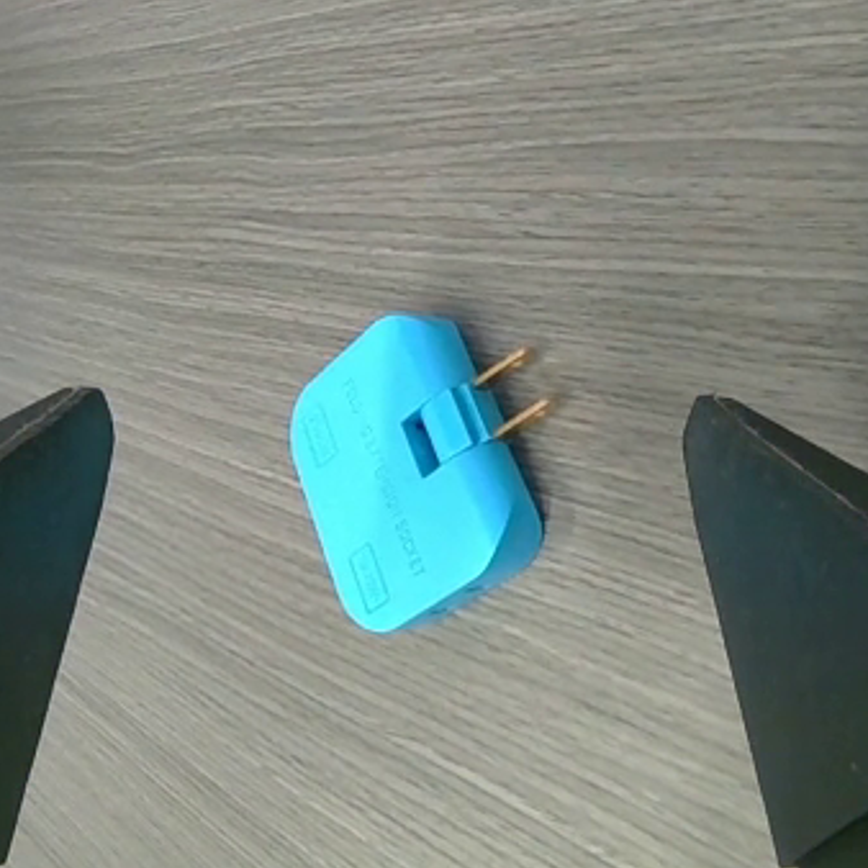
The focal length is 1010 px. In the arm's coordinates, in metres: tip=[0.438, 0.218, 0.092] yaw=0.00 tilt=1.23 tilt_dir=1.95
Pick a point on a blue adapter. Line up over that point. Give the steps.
Blue adapter: pixel (412, 507)
Spot straight below the gripper: (664, 440)
Offset right in the picture ~ -0.055 m
Offset up in the picture ~ -0.014 m
Picture right, in the arm's axes = (cos(yaw), sin(yaw)) = (cos(0.00), sin(0.00)) = (1.000, 0.000)
Picture up, in the arm's axes = (-sin(yaw), cos(yaw)) = (0.000, 1.000)
Move = offset right * picture right + offset up * picture up = -0.055 * (1.000, 0.000) + (-0.014) * (0.000, 1.000) = (-0.055, -0.014) m
Target = tip + move = (0.438, 0.218) + (-0.055, -0.014) = (0.383, 0.204) m
Length of the move = sqrt((-0.055)**2 + (-0.014)**2) = 0.057 m
Lined up already (within 0.02 m)? 0.057 >= 0.02, so no
